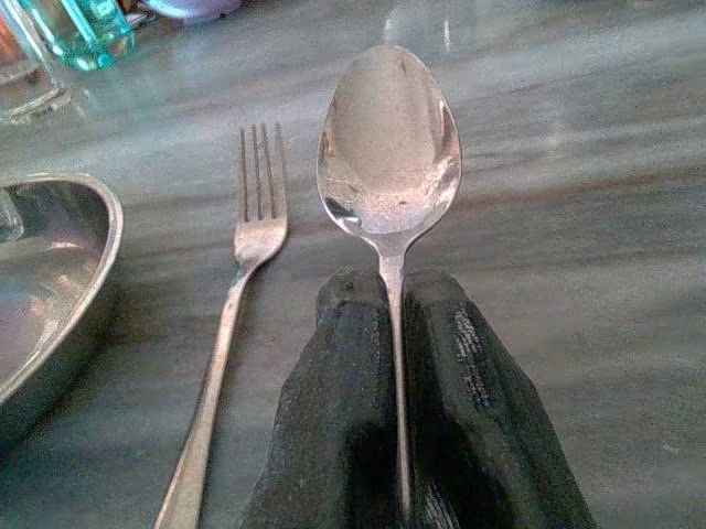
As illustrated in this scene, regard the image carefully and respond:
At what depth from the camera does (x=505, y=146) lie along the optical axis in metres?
0.181

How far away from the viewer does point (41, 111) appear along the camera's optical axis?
342mm

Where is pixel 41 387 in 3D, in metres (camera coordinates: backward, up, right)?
(-0.129, -0.038, -0.092)

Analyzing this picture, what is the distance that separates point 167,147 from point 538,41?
0.213 metres

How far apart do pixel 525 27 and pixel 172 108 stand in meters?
0.223

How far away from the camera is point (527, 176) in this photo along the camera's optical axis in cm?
16.5

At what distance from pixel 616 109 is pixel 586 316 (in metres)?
0.109

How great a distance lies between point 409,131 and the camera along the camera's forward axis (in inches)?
4.75

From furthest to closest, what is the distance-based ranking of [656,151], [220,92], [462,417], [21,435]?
[220,92] → [656,151] → [21,435] → [462,417]

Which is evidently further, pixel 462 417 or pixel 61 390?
pixel 61 390

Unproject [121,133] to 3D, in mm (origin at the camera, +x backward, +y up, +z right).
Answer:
(-279, 77, -146)

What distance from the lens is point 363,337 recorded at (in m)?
0.070

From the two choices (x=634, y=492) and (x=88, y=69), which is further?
(x=88, y=69)

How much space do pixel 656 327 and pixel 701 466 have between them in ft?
0.111

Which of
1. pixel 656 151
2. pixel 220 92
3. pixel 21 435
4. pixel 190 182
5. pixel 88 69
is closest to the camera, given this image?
pixel 21 435

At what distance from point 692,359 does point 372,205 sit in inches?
3.39

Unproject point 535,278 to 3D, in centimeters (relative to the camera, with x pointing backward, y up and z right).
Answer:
(-13.2, -0.6, 5.4)

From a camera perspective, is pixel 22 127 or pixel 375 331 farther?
pixel 22 127

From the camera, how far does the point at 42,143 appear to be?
0.299 m

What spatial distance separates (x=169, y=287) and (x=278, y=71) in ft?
0.619

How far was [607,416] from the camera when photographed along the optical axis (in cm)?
10.1

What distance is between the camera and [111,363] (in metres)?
0.144

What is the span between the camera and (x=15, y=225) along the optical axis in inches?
7.12
